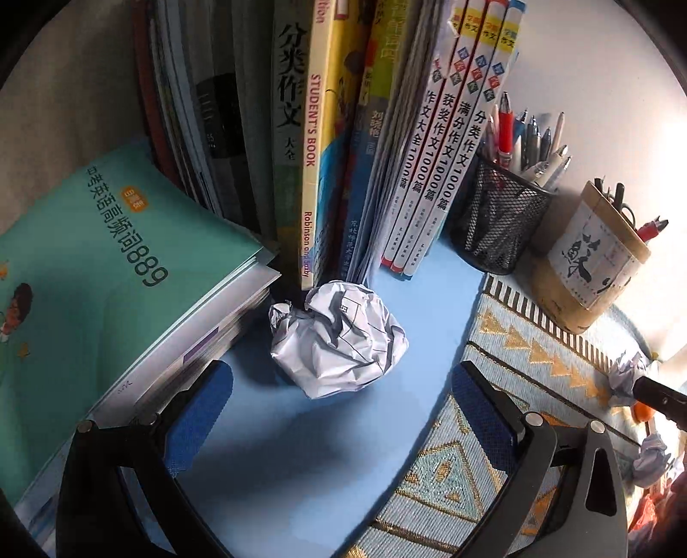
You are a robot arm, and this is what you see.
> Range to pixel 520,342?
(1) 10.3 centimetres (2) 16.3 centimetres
(2)
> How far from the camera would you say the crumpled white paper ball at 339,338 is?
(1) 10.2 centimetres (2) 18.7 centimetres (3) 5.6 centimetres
(1)
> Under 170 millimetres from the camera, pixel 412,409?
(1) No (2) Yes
(2)
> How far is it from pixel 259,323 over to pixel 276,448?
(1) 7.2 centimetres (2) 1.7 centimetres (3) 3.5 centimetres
(1)
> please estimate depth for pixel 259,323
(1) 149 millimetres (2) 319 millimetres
(1)
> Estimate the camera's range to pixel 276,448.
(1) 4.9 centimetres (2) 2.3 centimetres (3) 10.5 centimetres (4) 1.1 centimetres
(3)
